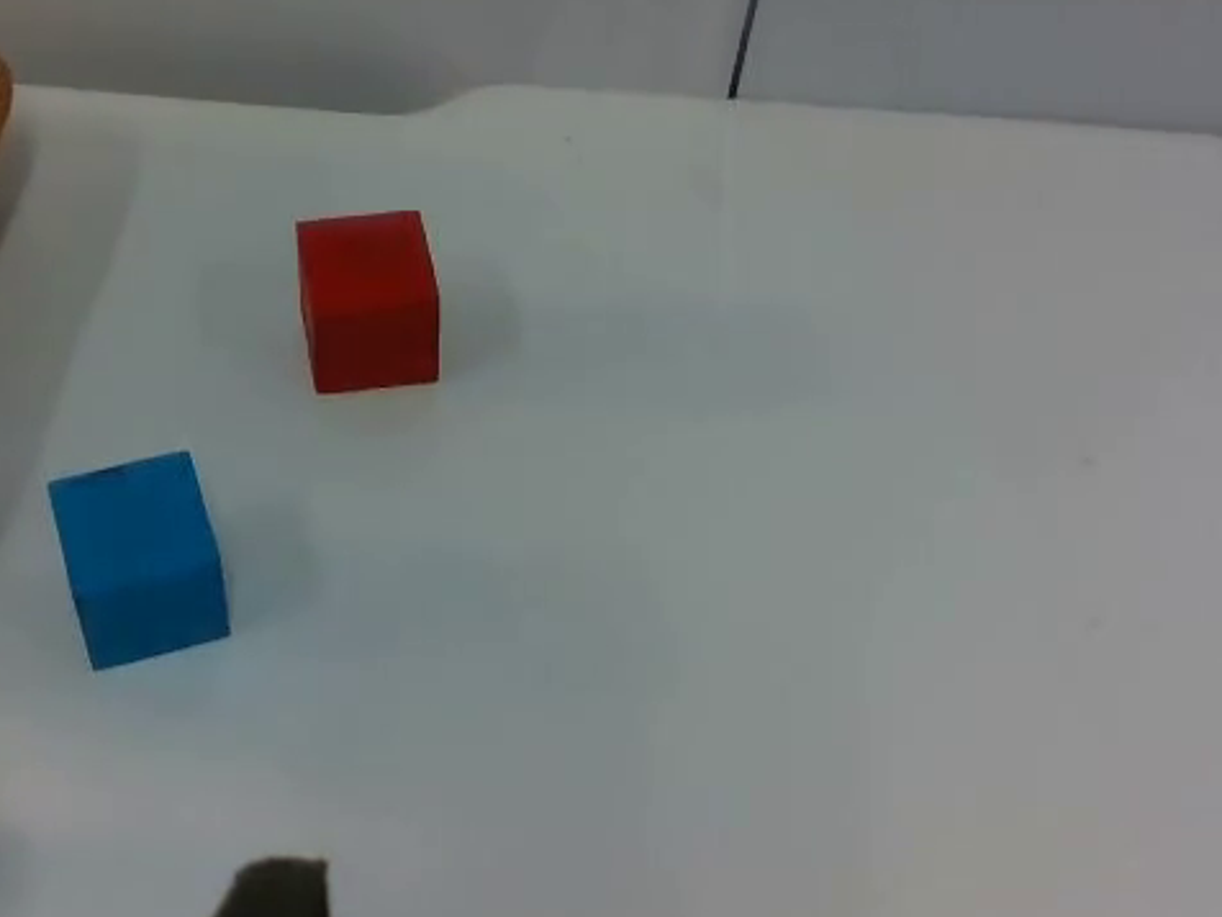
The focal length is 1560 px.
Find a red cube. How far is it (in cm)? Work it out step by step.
Position in the image: (368, 294)
Edges: (361, 215), (378, 387)
Size in the image = sqrt((378 - 361)**2 + (387 - 215)**2) = 173 px
Physical size ~ 6.6 cm
Distance from the camera = focal length * physical size / size in the image = 1560 * 6.6 / 173 = 59.5 cm
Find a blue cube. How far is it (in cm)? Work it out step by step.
Position in the image: (134, 530)
Edges: (120, 465), (163, 652)
Size in the image = sqrt((163 - 120)**2 + (652 - 465)**2) = 192 px
Physical size ~ 6.7 cm
Distance from the camera = focal length * physical size / size in the image = 1560 * 6.7 / 192 = 54.4 cm
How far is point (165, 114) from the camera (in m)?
0.716
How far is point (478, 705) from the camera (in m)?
0.538
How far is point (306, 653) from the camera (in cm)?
54.9
